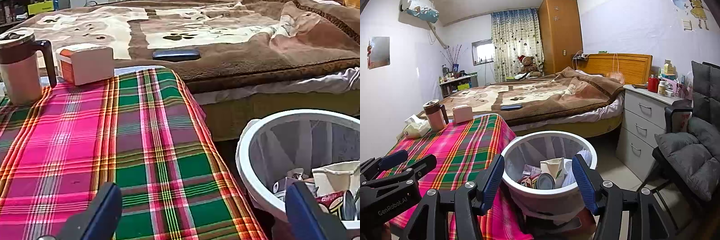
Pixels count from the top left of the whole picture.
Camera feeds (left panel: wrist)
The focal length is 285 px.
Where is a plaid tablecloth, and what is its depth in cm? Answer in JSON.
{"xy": [45, 164], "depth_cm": 32.2}
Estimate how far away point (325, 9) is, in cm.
105.8
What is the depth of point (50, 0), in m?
2.06
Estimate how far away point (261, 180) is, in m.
0.39
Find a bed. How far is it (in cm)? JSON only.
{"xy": [206, 35], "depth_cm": 109.3}
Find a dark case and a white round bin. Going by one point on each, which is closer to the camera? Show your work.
Dark case: pixel (176, 55), depth ≈ 84.4 cm
White round bin: pixel (326, 118), depth ≈ 42.3 cm
Compare the depths: 42.3 < 84.4
Closer: white round bin
